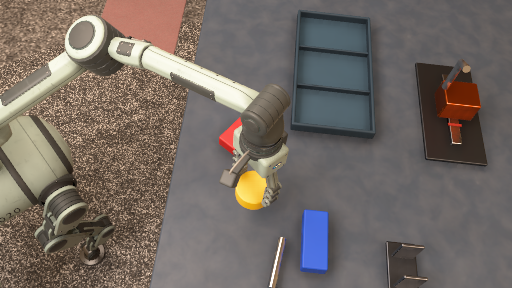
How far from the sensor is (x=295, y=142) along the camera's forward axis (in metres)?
1.07

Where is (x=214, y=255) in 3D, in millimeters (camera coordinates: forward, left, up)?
(928, 81, -216)

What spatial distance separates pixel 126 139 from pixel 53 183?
0.74m

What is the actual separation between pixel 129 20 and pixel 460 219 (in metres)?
1.91

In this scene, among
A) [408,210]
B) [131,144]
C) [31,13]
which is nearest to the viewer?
[408,210]

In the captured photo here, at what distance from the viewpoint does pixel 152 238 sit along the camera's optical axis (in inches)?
72.48

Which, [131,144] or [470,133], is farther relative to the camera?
[131,144]

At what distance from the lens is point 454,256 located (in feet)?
3.15

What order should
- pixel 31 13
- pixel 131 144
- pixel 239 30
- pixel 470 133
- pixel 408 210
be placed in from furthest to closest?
1. pixel 31 13
2. pixel 131 144
3. pixel 239 30
4. pixel 470 133
5. pixel 408 210

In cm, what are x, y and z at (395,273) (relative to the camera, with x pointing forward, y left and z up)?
(92.6, -27.0, -25.1)

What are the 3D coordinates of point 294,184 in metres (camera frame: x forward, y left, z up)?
(1.018, -0.082, -0.086)

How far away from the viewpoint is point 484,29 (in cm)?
129.3

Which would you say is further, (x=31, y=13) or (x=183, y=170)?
(x=31, y=13)

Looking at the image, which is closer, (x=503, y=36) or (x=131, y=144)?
(x=503, y=36)

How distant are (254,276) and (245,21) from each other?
26.16 inches

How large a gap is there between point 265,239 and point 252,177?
13.2 centimetres

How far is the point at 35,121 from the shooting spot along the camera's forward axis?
135.2cm

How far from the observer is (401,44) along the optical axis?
1.25m

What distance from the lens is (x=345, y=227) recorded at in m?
0.98

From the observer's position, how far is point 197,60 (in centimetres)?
117.2

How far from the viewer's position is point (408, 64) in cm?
121.1

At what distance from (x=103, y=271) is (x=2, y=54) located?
118.7 centimetres

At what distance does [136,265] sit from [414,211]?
1.15 m
